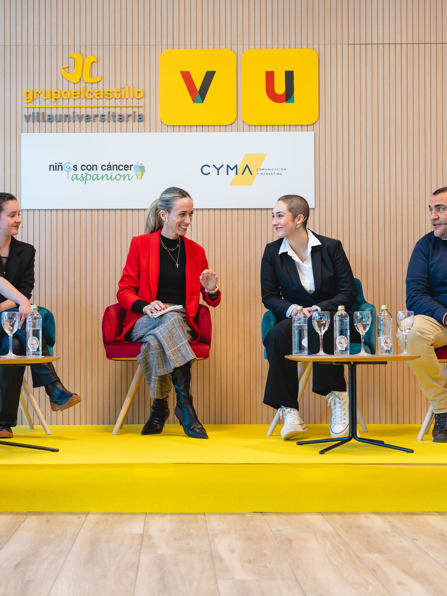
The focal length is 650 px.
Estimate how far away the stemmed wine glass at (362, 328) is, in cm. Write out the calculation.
Opposite edges: (362, 311), (362, 355)
Actual span: about 20.8 cm
Span in the image = 355 - 311 = 44 px
Depth = focal length * actual span / span in the image = 650 * 20.8 / 44 = 307.3 cm
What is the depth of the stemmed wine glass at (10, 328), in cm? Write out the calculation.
Opposite edges: (10, 311), (10, 357)
Actual span: about 21.3 cm
Span in the image = 357 - 311 = 46 px
Depth = focal length * actual span / span in the image = 650 * 21.3 / 46 = 301.0 cm
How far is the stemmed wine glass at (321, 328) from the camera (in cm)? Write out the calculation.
Opposite edges: (321, 311), (321, 355)
Actual span: about 20.3 cm
Span in the image = 355 - 311 = 44 px
Depth = focal length * actual span / span in the image = 650 * 20.3 / 44 = 299.9 cm
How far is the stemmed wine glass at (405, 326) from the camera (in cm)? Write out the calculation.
Opposite edges: (405, 311), (405, 355)
Actual span: about 20.9 cm
Span in the image = 355 - 311 = 44 px
Depth = focal length * actual span / span in the image = 650 * 20.9 / 44 = 308.7 cm
